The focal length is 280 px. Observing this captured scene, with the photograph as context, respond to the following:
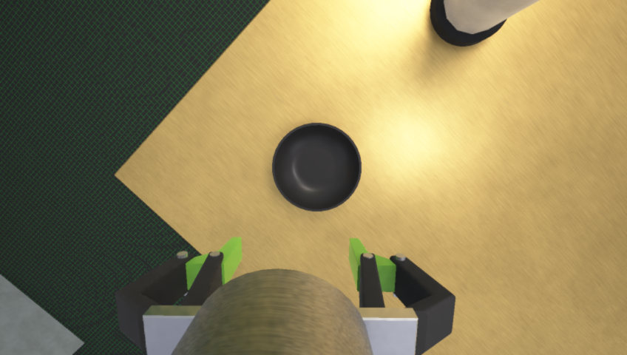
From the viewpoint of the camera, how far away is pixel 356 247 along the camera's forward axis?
0.482 ft

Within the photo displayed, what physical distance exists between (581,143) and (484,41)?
0.19 metres

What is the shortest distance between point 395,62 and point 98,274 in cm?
175.2

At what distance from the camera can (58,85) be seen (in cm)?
128.7

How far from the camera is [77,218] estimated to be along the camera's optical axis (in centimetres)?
139.8

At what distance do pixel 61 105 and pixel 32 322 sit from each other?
3.595ft

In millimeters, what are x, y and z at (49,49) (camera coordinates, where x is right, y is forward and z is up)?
(-1180, 1260, 574)

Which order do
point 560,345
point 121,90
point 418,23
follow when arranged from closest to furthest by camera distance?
point 418,23, point 560,345, point 121,90

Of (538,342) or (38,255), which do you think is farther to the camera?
(38,255)

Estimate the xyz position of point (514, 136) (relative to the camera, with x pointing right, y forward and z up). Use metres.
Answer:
(0.266, 0.373, 0.054)

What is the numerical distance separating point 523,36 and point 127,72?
1.46 metres

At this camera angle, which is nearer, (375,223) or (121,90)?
(375,223)

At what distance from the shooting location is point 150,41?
1.24 metres

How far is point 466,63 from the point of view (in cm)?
35.9

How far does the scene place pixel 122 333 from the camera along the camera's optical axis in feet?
4.94

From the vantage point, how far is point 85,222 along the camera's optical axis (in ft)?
4.60

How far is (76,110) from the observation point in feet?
4.28
